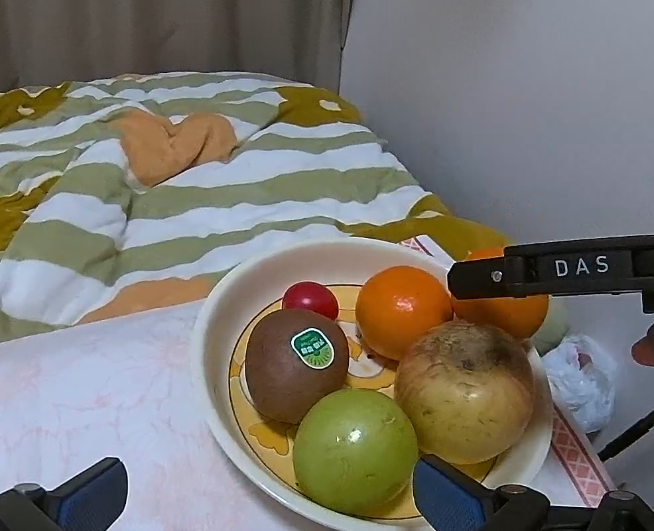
Q1. Are the camera and the surface at (435, 271) separated by more than 20 cm? Answer yes or no.
A1. Yes

Q2. What's the camera's distance to the surface at (359, 226)?
A2. Approx. 71.9 cm

Q3. How far does the camera sit from the surface at (175, 299)?
A3. Approx. 49.9 cm

Q4. How far away does the surface at (328, 391) sit from the point where this was shot?
A4. Approx. 23.0 cm

